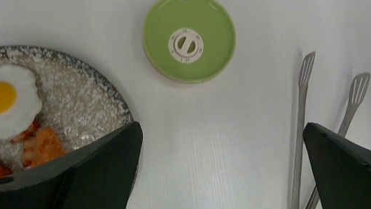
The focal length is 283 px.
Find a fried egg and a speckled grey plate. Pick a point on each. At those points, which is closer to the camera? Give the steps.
Fried egg: at (11, 99), depth ≈ 32.1 cm
Speckled grey plate: at (83, 99), depth ≈ 36.1 cm
Comparison: 32.1 < 36.1
Closer: fried egg
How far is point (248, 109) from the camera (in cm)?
42.7
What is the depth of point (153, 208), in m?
0.376
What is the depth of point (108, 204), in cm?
10.7
